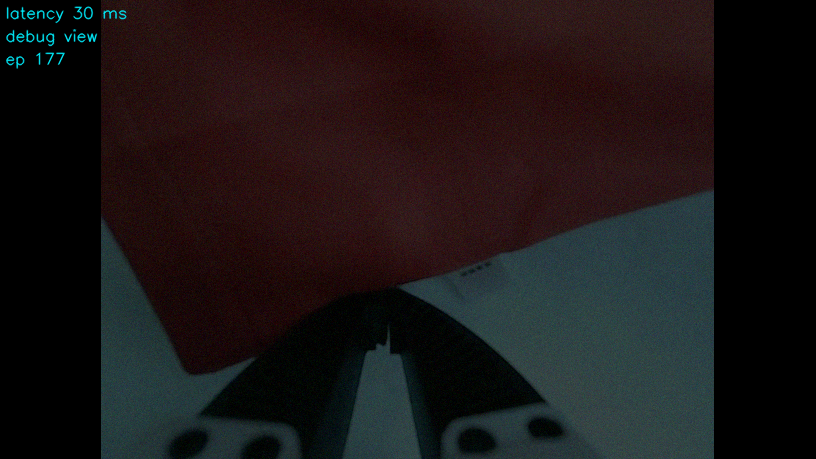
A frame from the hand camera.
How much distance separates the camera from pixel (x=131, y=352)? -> 123 mm
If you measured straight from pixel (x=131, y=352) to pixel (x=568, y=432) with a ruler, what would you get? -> 116 mm
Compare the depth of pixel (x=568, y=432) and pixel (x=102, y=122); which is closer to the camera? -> pixel (x=568, y=432)
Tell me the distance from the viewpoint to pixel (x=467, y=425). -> 75 mm
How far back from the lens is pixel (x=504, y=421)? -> 77 mm
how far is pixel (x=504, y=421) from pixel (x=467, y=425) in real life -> 7 mm
